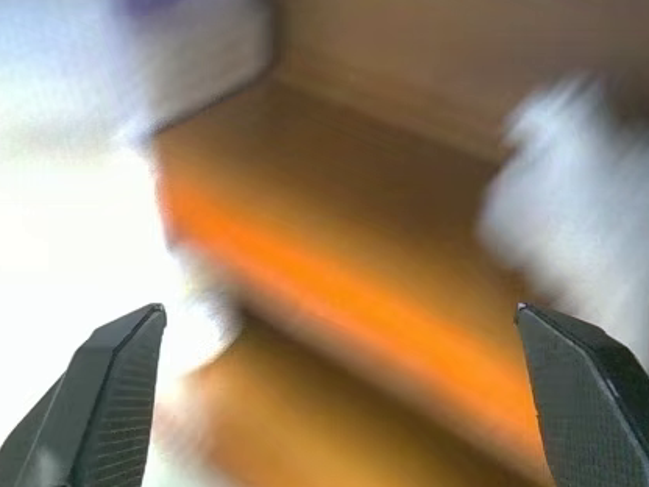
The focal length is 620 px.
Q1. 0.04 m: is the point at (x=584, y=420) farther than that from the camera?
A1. Yep

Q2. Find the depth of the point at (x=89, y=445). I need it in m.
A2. The depth is 0.072 m.

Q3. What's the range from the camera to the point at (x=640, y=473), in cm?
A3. Roughly 7.2 cm from the viewpoint.

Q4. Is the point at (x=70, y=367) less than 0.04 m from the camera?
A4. Nope

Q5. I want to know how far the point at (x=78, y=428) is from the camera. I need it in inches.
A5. 2.9 in, roughly.

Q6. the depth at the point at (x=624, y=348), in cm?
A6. 9.1 cm, roughly.

